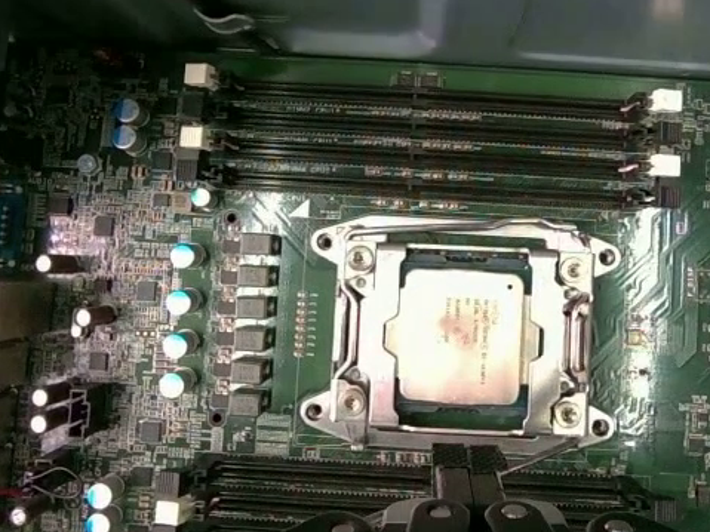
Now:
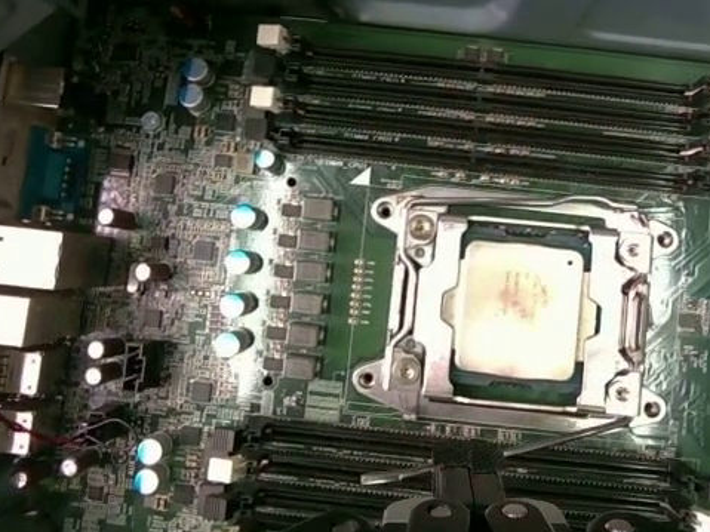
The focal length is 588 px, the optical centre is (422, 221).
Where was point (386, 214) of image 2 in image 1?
[326, 245]
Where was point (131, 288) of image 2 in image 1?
[74, 332]
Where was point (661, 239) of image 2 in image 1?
[603, 257]
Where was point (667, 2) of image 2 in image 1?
[590, 23]
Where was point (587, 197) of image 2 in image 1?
[526, 219]
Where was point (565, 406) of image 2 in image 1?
[512, 430]
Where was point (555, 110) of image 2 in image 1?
[490, 133]
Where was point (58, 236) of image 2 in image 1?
out of view
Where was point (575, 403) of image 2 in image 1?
[522, 426]
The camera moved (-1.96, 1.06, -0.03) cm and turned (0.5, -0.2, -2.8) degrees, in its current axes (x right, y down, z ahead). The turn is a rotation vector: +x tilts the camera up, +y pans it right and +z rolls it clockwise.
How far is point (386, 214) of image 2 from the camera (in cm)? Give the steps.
Match in image 1: (326, 245)
Lens distortion: small
Corrected for the turn = (326, 245) rotated by (-0.5, 0.2, 2.8) degrees = (327, 245)
Shift in x = 327 - 386 = -59 px
Pixels from centre = 327 - 422 = -95 px
Depth = (focal length * move right - pixels from centre * move ahead) / shift = (588 * (-1.96) - (-95) * (-0.03)) / (-59) = (-1152.48 - 2.85) / (-59) = -1155.33 / (-59) = 19.6 cm
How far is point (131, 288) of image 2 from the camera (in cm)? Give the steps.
Match in image 1: (74, 332)
Lens distortion: small
Corrected for the turn = (74, 332) rotated by (-0.5, 0.2, 2.8) degrees = (71, 320)
Shift in x = 71 - 131 = -60 px
Pixels from centre = 71 - 422 = -351 px
Depth = (focal length * move right - pixels from centre * move ahead) / shift = (588 * (-1.96) - (-351) * (-0.03)) / (-60) = (-1152.48 - 10.53) / (-60) = -1163.01 / (-60) = 19.4 cm
